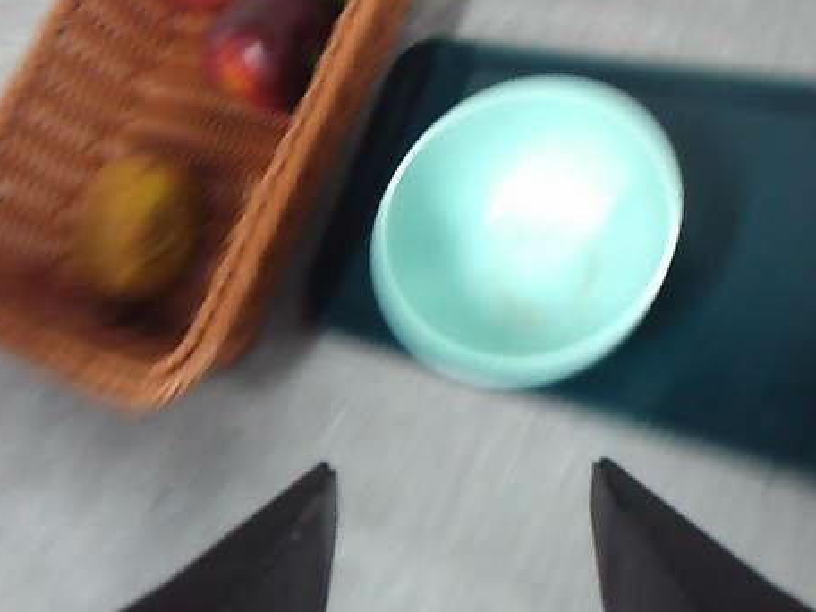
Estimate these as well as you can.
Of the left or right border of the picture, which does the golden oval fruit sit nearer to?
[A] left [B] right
[A] left
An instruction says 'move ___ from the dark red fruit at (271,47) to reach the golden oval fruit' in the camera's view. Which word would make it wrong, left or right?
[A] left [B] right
[B] right
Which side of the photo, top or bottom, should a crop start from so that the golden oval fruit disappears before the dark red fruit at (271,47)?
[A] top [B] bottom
[B] bottom
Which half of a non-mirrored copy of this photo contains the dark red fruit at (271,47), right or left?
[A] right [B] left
[B] left
